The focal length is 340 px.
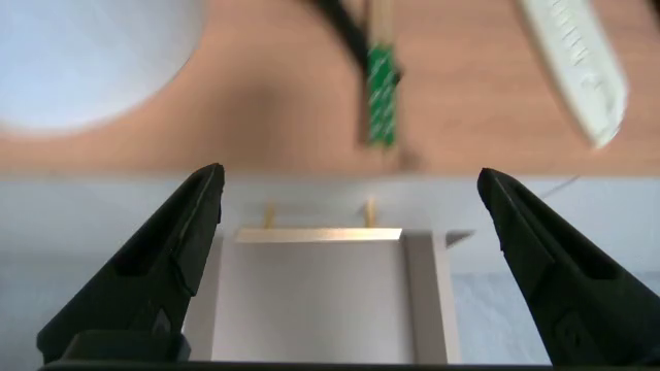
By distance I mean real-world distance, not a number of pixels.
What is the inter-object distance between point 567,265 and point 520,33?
0.798 feet

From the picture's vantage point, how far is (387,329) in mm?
538

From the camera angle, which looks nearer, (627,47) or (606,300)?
(606,300)

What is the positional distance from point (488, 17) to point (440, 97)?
0.309 feet

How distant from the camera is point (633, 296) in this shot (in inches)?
2.76

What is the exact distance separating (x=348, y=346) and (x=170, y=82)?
465 mm

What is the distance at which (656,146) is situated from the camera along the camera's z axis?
0.742 ft

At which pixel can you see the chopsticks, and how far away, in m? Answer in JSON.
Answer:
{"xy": [382, 98], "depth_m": 0.211}

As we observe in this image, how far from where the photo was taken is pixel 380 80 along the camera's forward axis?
0.217m

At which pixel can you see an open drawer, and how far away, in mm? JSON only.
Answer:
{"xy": [321, 299], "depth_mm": 552}

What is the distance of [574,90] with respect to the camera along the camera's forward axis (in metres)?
0.229

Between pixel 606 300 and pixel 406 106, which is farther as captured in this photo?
pixel 406 106

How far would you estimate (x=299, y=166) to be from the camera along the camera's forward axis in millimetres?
204

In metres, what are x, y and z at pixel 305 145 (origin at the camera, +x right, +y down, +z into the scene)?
(-0.014, -0.024, 0.210)

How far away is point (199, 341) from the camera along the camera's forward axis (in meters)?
0.463

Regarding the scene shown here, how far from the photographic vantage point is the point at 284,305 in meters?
0.546

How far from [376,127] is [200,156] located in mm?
107

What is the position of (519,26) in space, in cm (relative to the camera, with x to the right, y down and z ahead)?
(14.9, -12.4, 26.1)

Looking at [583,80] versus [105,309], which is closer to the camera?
[105,309]
